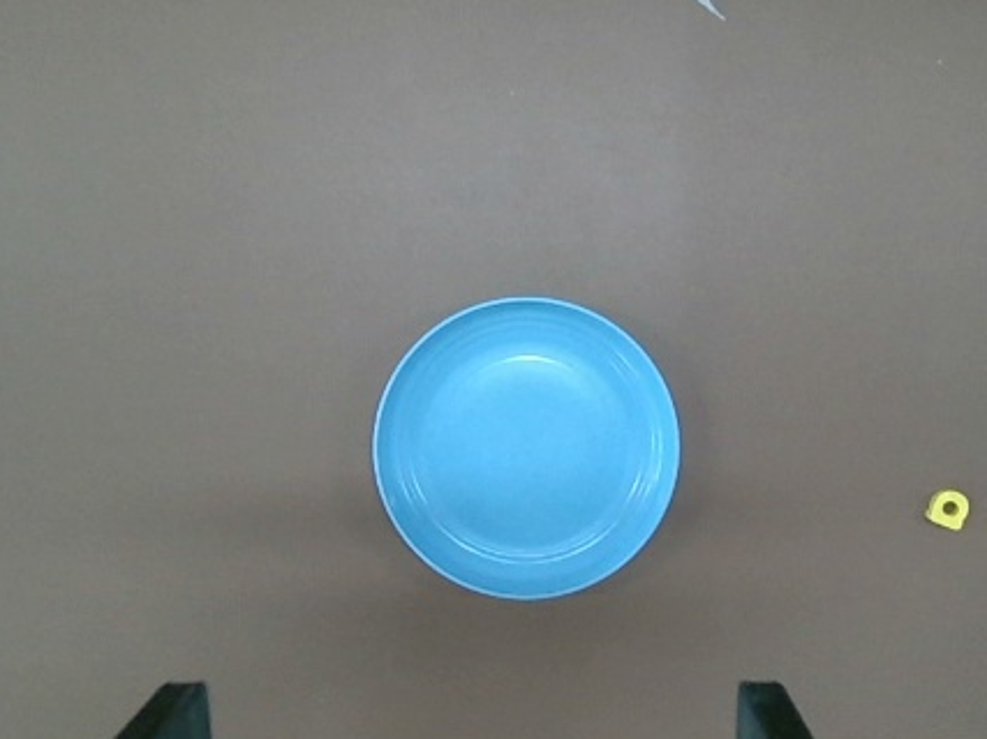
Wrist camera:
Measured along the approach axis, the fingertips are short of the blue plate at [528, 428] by 43.0 cm.
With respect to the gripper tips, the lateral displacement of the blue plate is 0.7 cm to the right.
